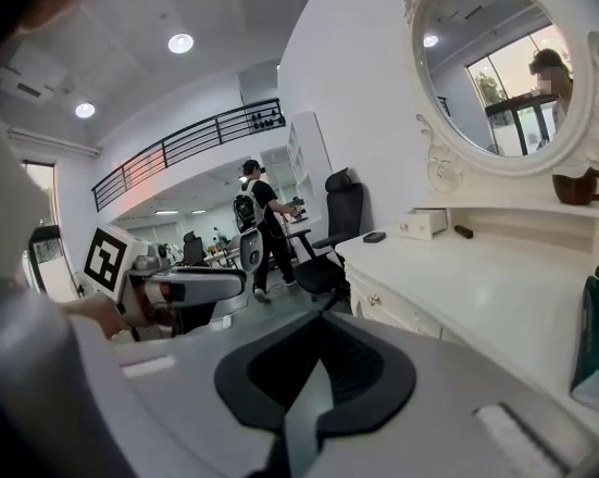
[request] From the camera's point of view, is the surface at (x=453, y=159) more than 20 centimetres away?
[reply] yes
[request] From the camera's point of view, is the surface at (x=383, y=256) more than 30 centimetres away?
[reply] yes
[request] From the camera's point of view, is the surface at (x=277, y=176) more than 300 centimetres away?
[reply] yes
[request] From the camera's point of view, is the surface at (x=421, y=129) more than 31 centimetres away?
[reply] yes
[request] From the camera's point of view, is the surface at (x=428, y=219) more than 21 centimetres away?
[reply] yes
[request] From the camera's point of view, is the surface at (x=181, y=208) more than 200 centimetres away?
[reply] yes
